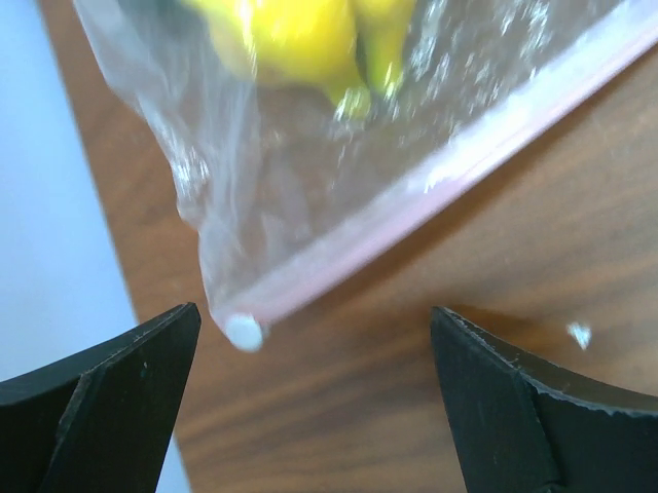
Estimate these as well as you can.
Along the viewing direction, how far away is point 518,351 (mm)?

In this image, the depth of point 518,351 is roughly 101 mm.

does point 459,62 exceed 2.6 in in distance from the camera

Yes.

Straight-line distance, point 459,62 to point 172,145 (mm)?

The actual distance between point 459,62 and point 172,145 is close to 161 mm.

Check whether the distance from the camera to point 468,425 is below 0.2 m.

Yes.

